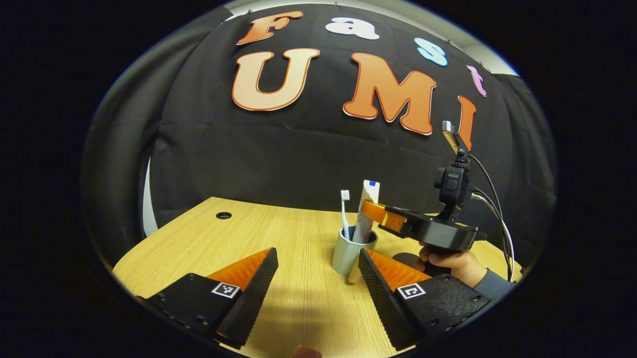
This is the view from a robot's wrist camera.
**Question:** What distance is the counter seen at (279, 234) from the camera at?
**Answer:** 0.44 m.

**Question:** distance camera the toothpaste seen at (362, 228)
**Answer:** 0.27 m.

**Question:** Estimate depth: the cup seen at (349, 254).
**Answer:** 0.28 m.

